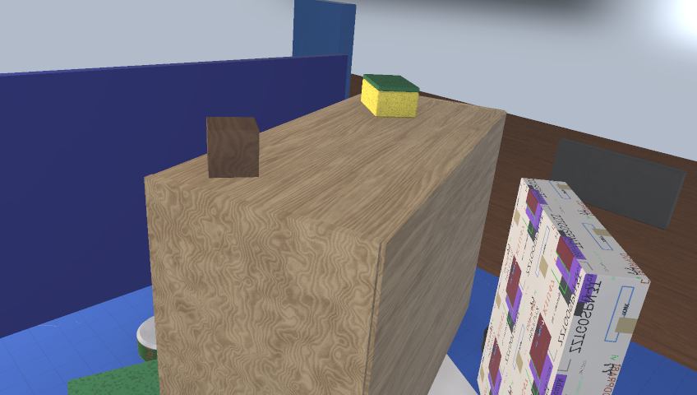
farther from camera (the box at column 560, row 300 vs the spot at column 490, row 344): The spot at column 490, row 344
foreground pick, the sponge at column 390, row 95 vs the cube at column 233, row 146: The cube
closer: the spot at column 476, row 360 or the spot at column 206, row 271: The spot at column 206, row 271
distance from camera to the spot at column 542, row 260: 53.5 centimeters
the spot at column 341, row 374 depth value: 42.4 centimeters
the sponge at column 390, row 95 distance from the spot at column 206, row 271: 35.2 centimeters
